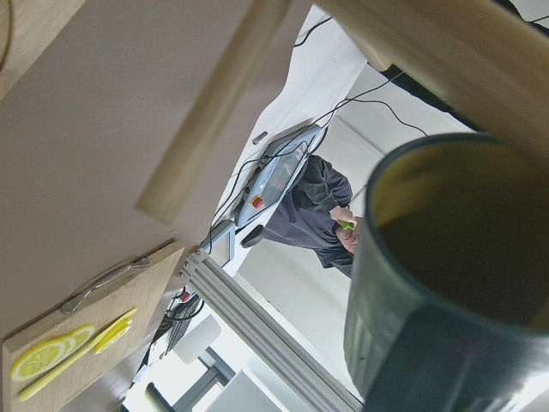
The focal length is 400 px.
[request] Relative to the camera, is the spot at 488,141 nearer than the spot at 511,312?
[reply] yep
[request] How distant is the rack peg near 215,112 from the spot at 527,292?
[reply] 12.3 centimetres
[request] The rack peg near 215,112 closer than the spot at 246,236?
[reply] yep
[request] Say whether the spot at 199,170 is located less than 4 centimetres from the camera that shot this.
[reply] nope
